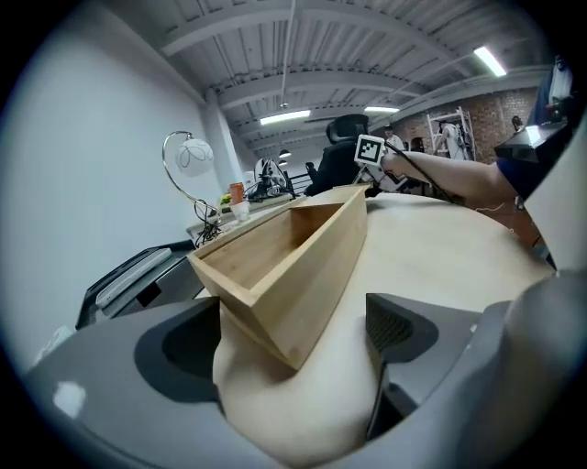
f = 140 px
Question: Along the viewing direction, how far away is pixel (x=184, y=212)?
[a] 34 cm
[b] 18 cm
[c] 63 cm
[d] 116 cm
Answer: [d]

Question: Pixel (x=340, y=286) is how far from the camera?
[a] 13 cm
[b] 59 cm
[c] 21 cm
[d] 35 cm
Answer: [a]

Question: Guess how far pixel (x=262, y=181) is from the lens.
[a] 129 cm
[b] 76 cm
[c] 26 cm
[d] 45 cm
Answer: [a]

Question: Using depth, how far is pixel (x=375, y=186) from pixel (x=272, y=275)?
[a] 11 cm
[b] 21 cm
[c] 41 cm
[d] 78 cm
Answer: [c]

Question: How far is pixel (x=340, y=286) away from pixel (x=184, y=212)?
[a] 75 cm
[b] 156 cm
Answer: [b]

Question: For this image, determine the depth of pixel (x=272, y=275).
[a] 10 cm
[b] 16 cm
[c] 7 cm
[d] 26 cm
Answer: [c]

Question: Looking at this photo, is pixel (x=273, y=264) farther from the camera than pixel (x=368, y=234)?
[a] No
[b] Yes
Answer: [a]

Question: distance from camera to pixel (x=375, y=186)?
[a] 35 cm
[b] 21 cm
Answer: [a]

